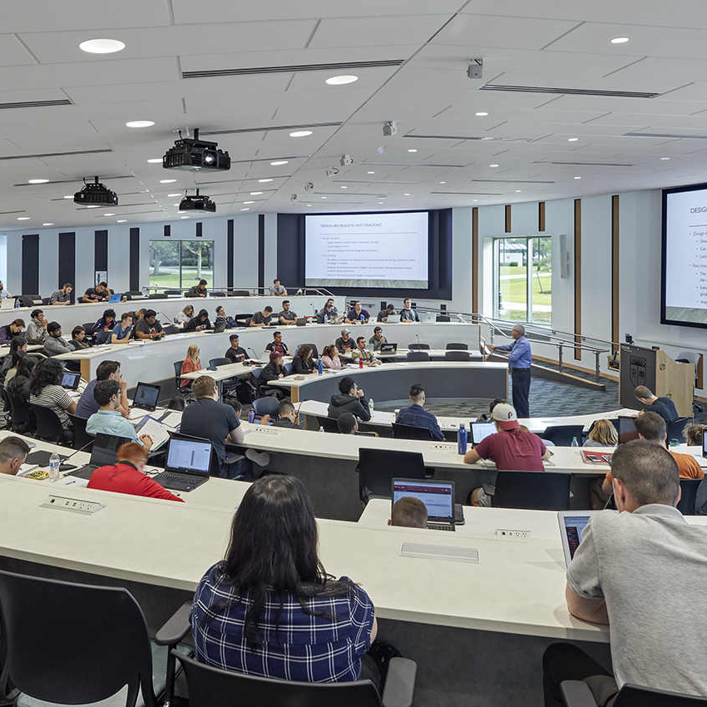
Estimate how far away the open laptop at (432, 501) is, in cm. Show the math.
Opposite edges: (393, 479), (463, 523)
Actual span: about 39.8 cm
Apparent span = sqrt((463 - 393)^2 + (523 - 479)^2) = 83 px
Focal length: about 700 px
Distance from the camera = focal length * actual span / apparent span = 700 * 39.8 / 83 = 335.7 cm
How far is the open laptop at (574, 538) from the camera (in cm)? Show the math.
Opposite edges: (601, 511), (566, 567)
Actual span: about 23.8 cm
Apparent span = sqrt((601 - 566)^2 + (567 - 511)^2) = 66 px
Distance from the camera = focal length * actual span / apparent span = 700 * 23.8 / 66 = 252.4 cm
